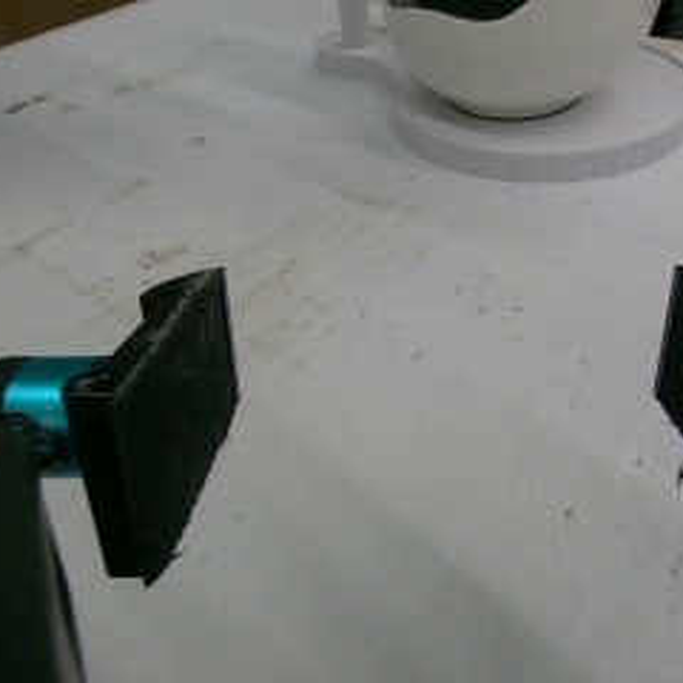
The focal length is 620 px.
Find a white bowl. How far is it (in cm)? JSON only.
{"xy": [513, 66], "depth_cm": 27.8}
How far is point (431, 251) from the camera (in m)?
0.26
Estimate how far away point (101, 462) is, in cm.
7.5
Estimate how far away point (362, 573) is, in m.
0.16
